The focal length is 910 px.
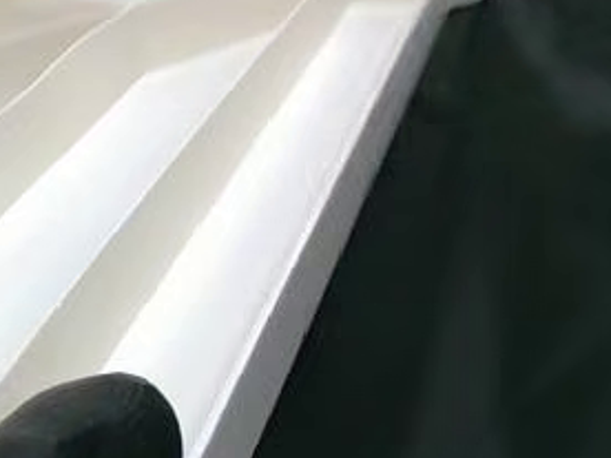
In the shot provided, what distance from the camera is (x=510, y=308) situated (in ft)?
0.790

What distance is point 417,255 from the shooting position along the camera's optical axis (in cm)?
25.5

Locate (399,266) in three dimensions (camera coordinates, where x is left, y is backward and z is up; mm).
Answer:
(-26, -251, -11)

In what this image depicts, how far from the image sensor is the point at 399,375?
0.221 meters

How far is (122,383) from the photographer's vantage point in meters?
0.095

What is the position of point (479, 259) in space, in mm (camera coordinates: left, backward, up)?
(-50, -256, -9)

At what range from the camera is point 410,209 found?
27.2 cm

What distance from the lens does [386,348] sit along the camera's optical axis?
0.745ft

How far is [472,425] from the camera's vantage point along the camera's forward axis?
20.9 cm

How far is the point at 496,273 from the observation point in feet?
0.826

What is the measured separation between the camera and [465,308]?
24.0 cm

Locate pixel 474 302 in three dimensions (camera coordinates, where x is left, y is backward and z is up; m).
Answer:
(-0.046, -0.242, -0.020)
